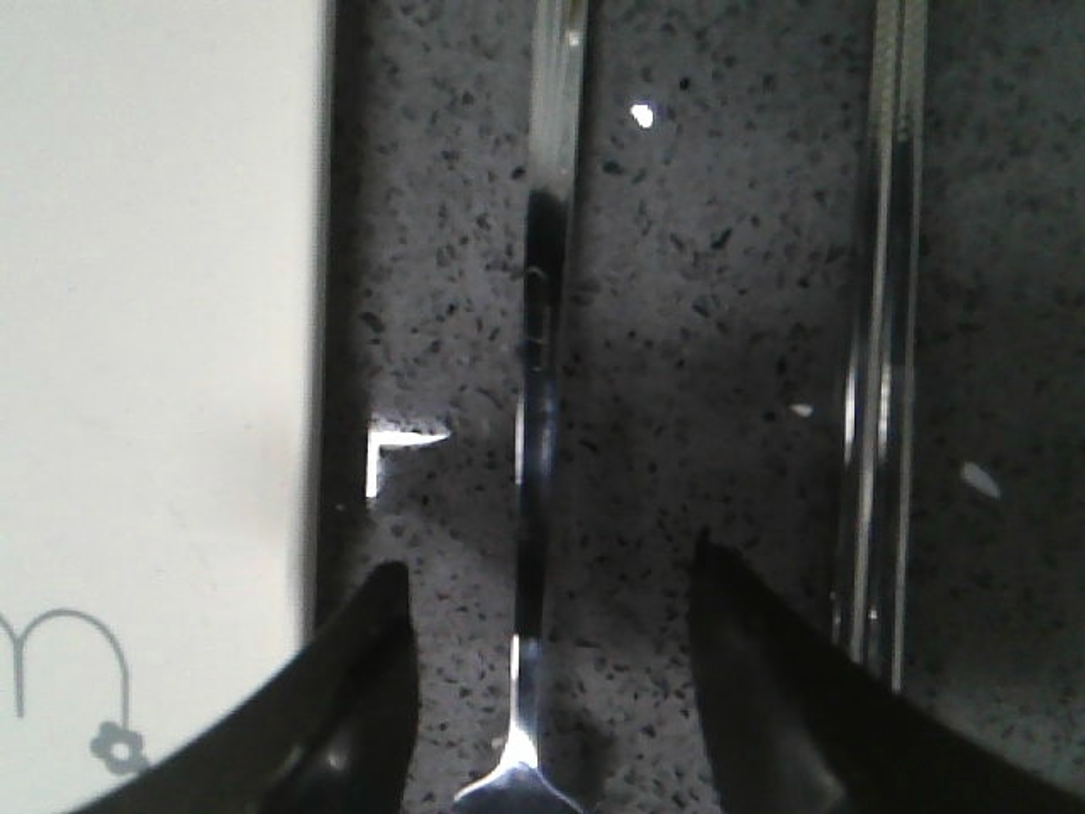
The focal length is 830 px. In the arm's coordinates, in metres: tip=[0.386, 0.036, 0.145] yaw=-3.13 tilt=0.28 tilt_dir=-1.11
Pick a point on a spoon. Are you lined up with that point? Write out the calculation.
Spoon: at (517, 787)
Spot straight below the gripper: (578, 547)
Error right in the image: about -0.012 m
Error up in the image: about -0.047 m
Image right, in the arm's axes = (cos(yaw), sin(yaw)) = (cos(-3.13), sin(-3.13)) = (-1.000, -0.012)
Image up, in the arm's axes = (-sin(yaw), cos(yaw)) = (0.012, -1.000)
Move = error right * image right + error up * image up = -0.012 * (-1.000, -0.012) + (-0.047) * (0.012, -1.000) = (0.011, 0.047) m
New position = tip + move = (0.386, 0.036) + (0.011, 0.047) = (0.397, 0.083) m
Distance to move = sqrt(0.011^2 + 0.047^2) = 0.048 m
Lined up (within 0.02 m)? 0.048 >= 0.02, so no
